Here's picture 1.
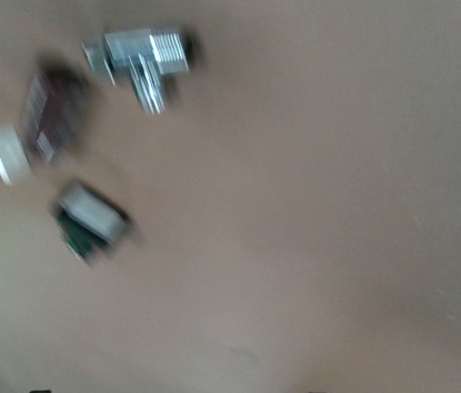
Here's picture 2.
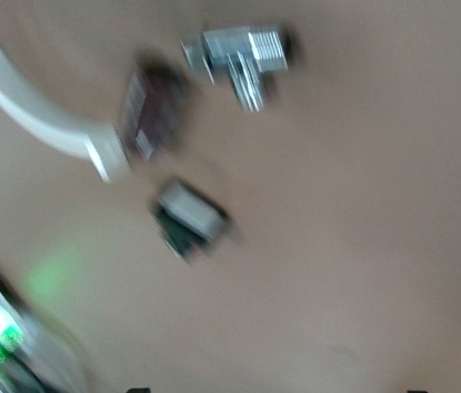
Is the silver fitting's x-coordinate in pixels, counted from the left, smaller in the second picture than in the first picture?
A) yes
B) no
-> B
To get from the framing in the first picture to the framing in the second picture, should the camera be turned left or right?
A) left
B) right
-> A
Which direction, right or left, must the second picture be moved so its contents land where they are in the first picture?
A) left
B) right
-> A
